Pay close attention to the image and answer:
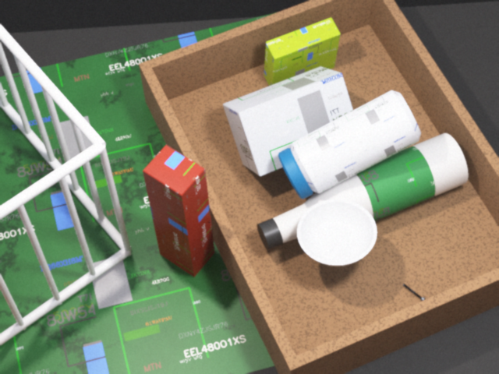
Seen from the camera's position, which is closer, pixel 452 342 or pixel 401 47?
pixel 452 342

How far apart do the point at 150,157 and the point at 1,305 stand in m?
0.237

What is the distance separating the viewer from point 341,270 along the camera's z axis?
122.1 centimetres

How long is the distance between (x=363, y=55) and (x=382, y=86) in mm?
50

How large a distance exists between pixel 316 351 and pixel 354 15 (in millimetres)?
450

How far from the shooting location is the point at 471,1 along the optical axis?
8.393 ft

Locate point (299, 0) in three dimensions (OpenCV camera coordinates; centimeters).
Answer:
(11.2, -42.1, 257.2)

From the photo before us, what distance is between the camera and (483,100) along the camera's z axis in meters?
1.331

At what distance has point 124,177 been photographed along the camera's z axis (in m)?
1.290

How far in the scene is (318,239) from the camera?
118.9cm

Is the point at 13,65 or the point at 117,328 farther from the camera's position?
the point at 13,65

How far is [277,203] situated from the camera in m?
1.264

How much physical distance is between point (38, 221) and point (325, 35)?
1.256ft

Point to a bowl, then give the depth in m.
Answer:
(337, 232), 1.193 m

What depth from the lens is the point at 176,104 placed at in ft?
4.381

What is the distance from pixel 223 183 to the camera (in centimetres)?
127.9

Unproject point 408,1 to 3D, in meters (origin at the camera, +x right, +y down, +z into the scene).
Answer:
(0.357, -0.416, 2.562)
